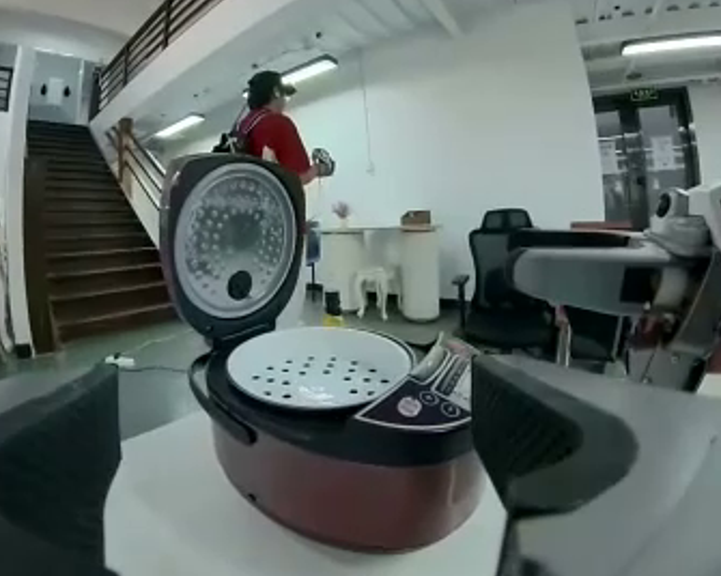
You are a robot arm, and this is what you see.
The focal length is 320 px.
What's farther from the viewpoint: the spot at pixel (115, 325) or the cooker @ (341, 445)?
spot at pixel (115, 325)
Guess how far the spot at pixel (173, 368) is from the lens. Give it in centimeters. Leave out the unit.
172.2
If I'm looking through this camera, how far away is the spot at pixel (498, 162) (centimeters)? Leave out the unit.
239.6
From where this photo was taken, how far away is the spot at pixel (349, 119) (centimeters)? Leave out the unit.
287.1
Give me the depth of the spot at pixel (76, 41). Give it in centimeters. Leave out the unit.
301.2
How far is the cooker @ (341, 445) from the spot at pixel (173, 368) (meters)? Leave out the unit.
1.837
